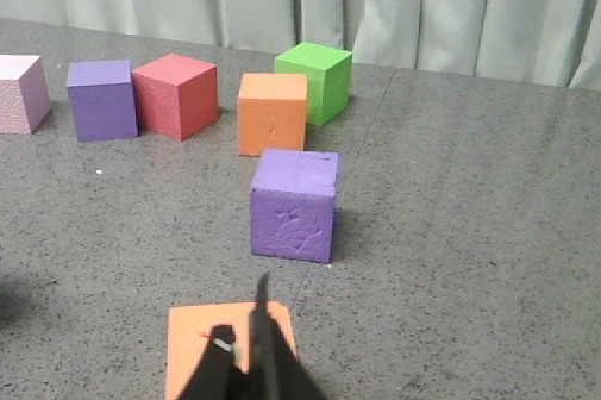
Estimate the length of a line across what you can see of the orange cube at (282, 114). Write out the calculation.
Real span: about 6.1 cm
Edges: (238, 114), (306, 114)
Apparent span = 306 - 238 = 68 px
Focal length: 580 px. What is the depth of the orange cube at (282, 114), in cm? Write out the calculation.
Distance = focal length * real span / apparent span = 580 * 6.1 / 68 = 52.0 cm
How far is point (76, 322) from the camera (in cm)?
38.6
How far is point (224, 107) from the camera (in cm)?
64.7
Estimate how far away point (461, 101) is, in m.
0.652
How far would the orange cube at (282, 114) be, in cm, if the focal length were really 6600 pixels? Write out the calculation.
Distance = focal length * real span / apparent span = 6600 * 6.1 / 68 = 592.1 cm
